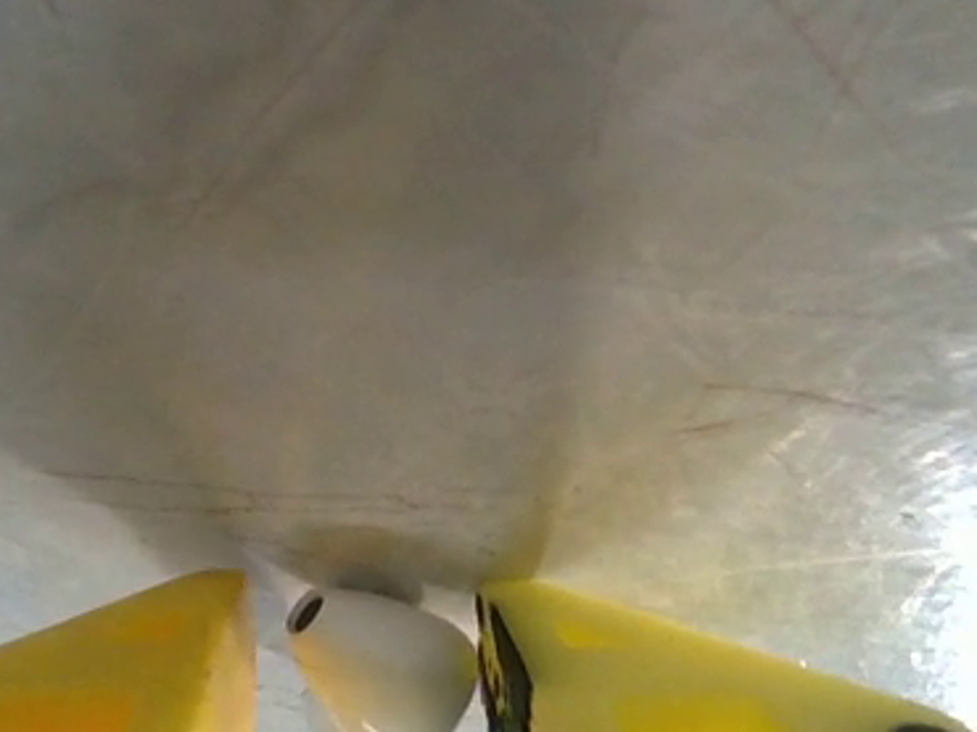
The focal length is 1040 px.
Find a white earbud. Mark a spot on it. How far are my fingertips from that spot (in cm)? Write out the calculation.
Where the fingertips would meet: at (368, 625), depth: about 9.3 cm
White earbud: at (392, 667), depth: about 8.4 cm
Ahead = object depth - fingertip depth = 8.4 - 9.3 = -0.9 cm
Right of the fingertips: about 0.2 cm
Down from the fingertips: about 0.0 cm
Distance = sqrt(ahead^2 + right^2 + down^2) = sqrt((-0.9)^2 + 0.2^2 + 0.0^2) = 0.9 cm
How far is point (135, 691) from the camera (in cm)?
6.9
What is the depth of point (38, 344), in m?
0.07
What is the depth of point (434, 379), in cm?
6.9
